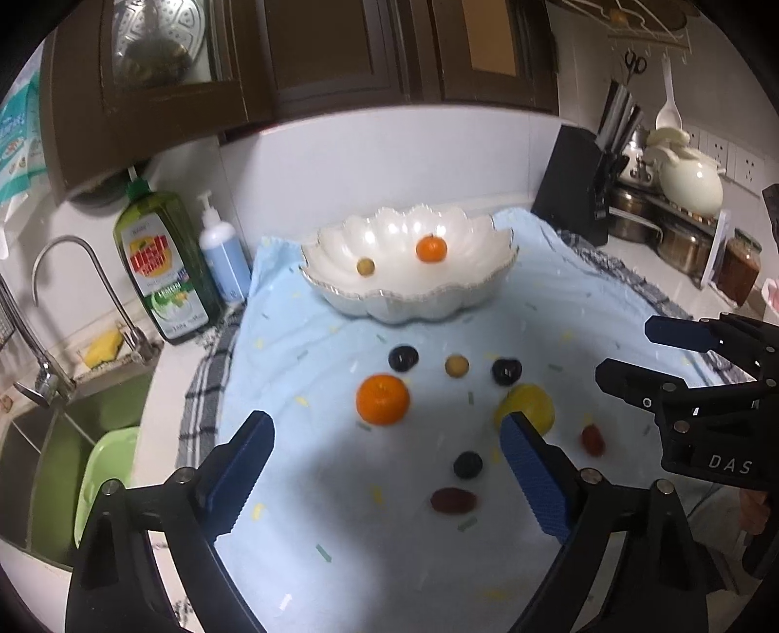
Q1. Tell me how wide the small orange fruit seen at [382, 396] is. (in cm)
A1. 4.3 centimeters

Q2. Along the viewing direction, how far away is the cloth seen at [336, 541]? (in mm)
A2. 168 millimeters

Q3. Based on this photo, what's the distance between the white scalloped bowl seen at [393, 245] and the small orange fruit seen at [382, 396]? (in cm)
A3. 31.1 centimeters

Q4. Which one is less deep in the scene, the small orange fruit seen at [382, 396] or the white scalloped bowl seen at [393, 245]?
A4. the small orange fruit

